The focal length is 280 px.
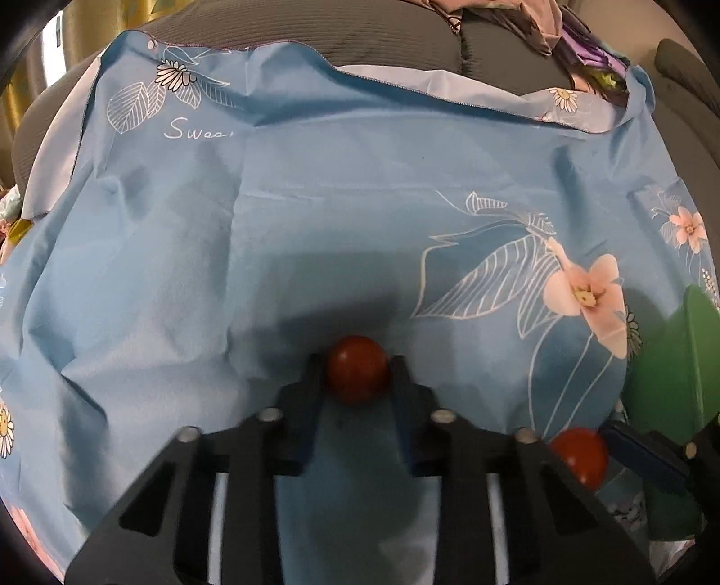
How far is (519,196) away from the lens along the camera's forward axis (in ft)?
0.652

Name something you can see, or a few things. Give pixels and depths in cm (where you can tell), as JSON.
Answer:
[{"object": "green bowl", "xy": [666, 374]}, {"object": "blue flowered cloth", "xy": [315, 216], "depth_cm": 16.4}]

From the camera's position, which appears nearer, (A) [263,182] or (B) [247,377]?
(B) [247,377]

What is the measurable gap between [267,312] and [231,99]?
26.7 centimetres

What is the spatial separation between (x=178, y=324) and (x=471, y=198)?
0.212 metres

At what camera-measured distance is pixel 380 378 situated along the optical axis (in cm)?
10.7

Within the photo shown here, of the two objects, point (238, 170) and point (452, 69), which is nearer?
point (238, 170)

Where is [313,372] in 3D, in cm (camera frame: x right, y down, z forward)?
(-1.8, 3.0, 10.3)

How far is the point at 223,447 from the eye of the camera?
65mm

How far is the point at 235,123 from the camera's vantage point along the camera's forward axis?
0.250m

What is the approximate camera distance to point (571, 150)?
0.259 meters

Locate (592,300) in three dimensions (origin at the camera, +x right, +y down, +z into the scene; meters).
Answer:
(0.146, 0.004, 0.129)

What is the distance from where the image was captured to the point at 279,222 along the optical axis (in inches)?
6.19

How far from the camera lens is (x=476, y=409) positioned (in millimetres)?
116

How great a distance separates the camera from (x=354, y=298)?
11.5cm

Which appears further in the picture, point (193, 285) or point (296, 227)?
point (296, 227)

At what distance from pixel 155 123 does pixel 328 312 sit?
314 mm

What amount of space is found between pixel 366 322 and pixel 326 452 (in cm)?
6.0
